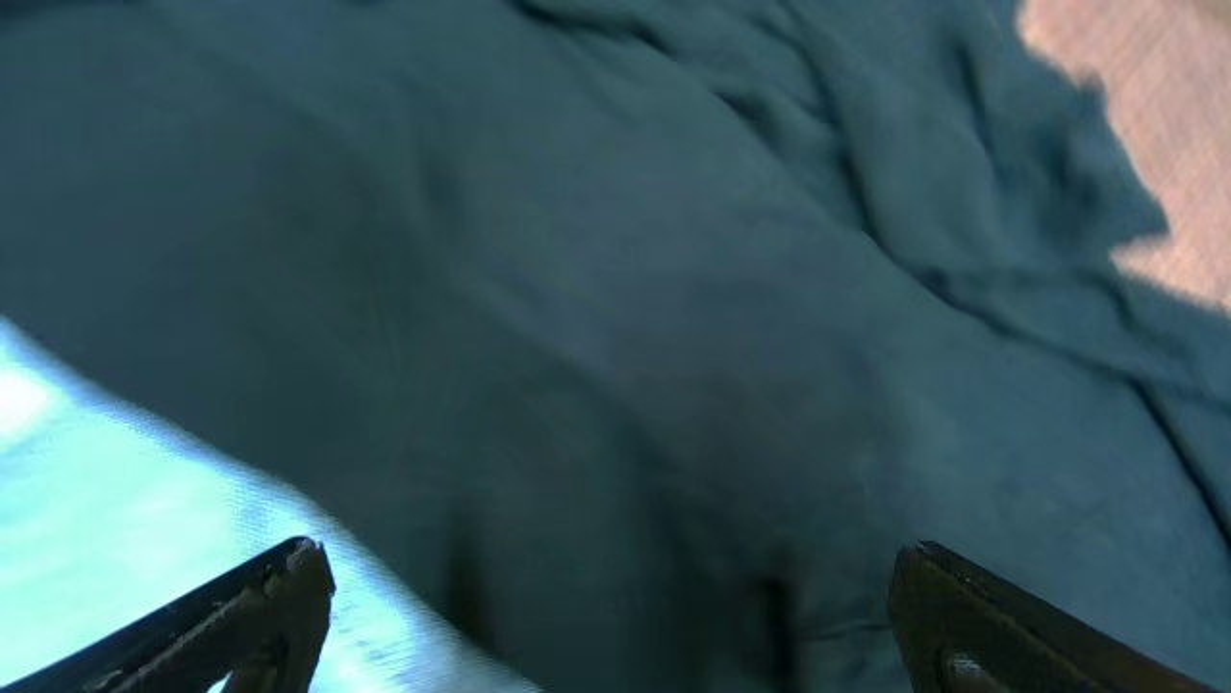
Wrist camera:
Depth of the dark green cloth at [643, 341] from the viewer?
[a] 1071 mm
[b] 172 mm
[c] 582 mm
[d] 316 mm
[b] 172 mm

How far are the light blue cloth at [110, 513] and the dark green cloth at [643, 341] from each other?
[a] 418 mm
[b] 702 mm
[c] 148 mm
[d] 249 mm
[c] 148 mm

